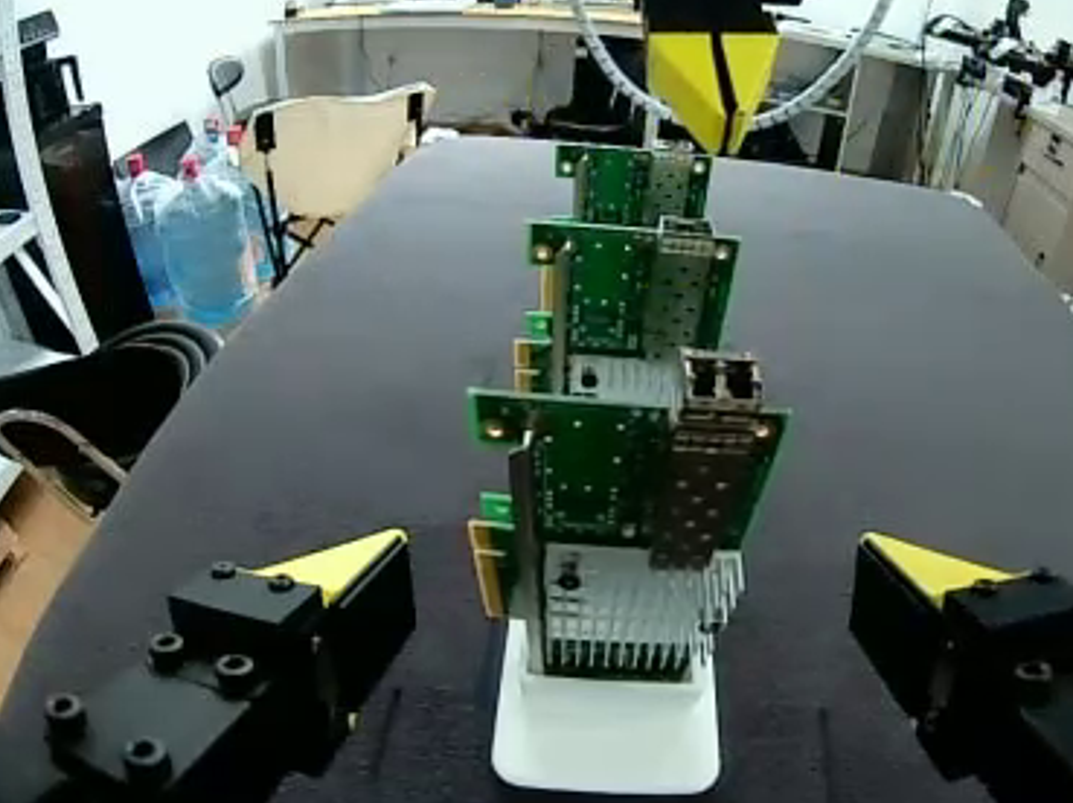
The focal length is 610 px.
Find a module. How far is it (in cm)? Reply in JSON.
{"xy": [638, 429], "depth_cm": 12.2}
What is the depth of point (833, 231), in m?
0.564
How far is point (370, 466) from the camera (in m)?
0.279
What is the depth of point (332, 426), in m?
0.298
